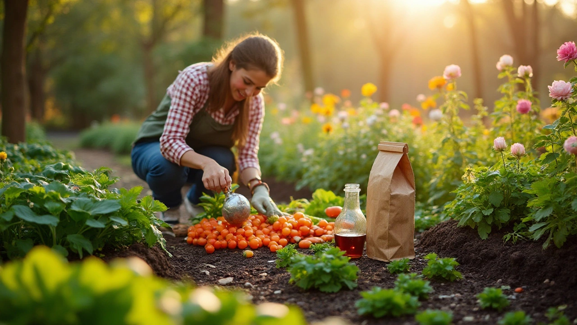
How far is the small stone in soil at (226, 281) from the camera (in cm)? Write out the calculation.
Edge pixels: (217, 282), (233, 279)
True span ≈ 8.3 cm
Apparent span = √((233 − 217)² + (282 − 279)²) = 16 px
Focal length ≈ 470 px
Distance from the camera = focal length × true span ÷ apparent span = 470 × 8.3 ÷ 16 = 243.8 cm
